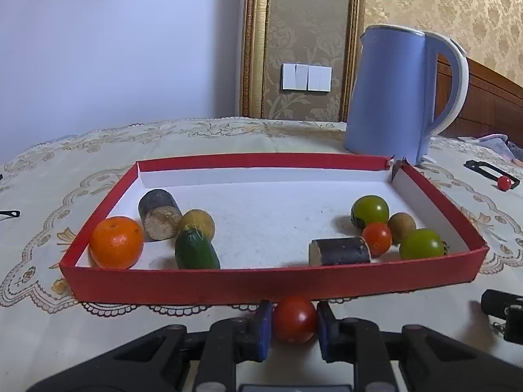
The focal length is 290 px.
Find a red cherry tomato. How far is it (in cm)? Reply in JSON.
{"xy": [295, 319], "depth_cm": 13.6}
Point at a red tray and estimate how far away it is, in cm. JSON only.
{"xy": [266, 285], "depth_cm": 16.4}
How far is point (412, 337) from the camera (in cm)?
8.7
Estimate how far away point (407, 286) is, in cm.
18.8
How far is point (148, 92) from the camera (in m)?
0.76
